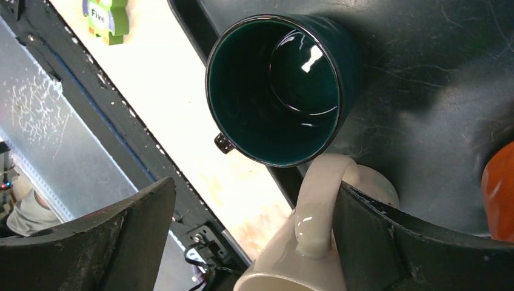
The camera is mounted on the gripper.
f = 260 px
[request] Is a rightward move of the cream mug near 315,248 required to bring it in line with the stationary gripper? Answer yes or no.
[reply] no
[request] Along the camera's axes, how far is it from the dark green mug near 282,91 to the cream mug near 315,248 in each of left/right, up/down and forward/back? Use m.
[reply] right: 0.007 meters, down: 0.098 meters, back: 0.102 meters
